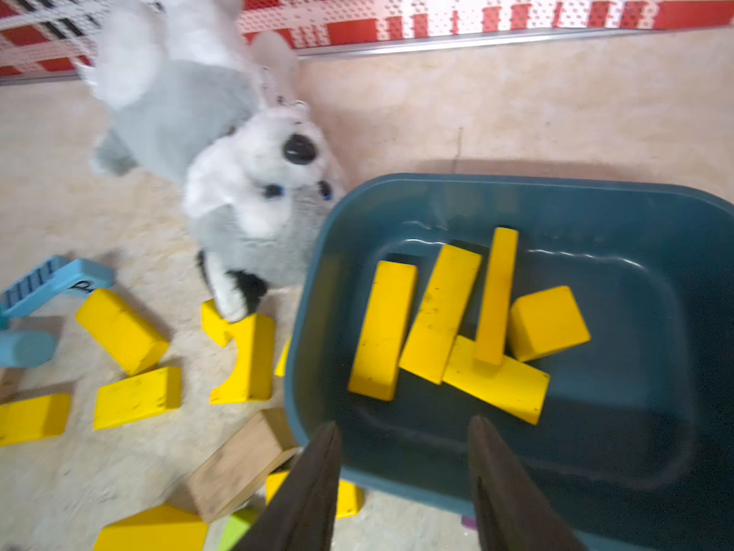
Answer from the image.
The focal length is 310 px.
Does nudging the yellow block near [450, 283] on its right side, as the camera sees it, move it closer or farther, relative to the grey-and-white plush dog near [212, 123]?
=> Closer
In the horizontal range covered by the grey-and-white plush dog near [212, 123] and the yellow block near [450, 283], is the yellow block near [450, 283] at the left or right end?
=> Right
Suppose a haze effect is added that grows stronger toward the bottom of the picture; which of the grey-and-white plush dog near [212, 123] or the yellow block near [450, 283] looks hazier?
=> The yellow block
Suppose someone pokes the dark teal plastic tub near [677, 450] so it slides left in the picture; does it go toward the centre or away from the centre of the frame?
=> Toward the centre
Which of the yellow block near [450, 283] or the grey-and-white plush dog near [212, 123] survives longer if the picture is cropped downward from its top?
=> The yellow block
